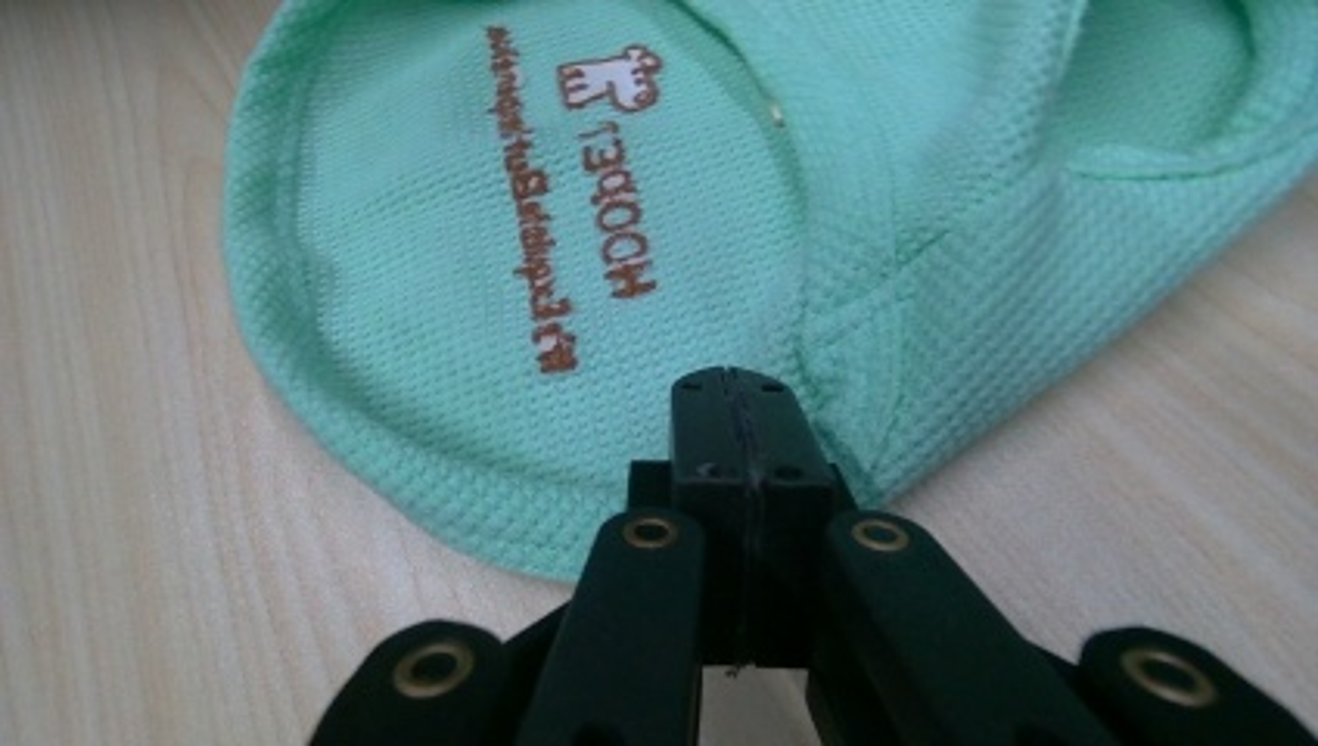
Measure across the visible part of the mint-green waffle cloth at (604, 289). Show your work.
Real span: about 15.9 cm
Edges: (234, 289), (1173, 289)
Span in pixels = 1173 - 234 = 939 px
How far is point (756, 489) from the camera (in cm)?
7.4
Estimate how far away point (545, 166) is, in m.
0.137
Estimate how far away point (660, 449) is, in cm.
10.0
